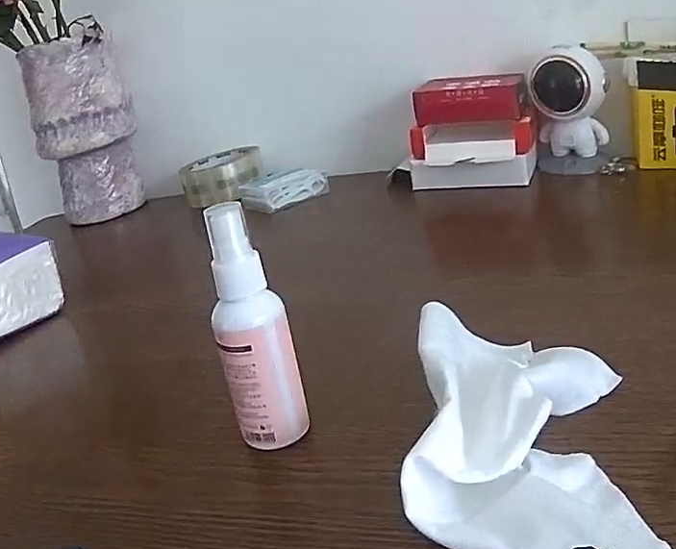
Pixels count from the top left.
the surface at <496, 98> → the surface at <508, 429> length (inches)	17
distance the surface at <381, 319> to the surface at <659, 163> (inches)	15
the surface at <381, 319> depth value (inches)	17
distance between the surface at <154, 185> and the surface at <217, 236> (inches)	24
nearer item, the surface at <496, 98> vs the surface at <82, 204>	surface at <496, 98>
measured depth of the surface at <154, 185> (inches)	34
the surface at <508, 429> observed depth (inches)	10
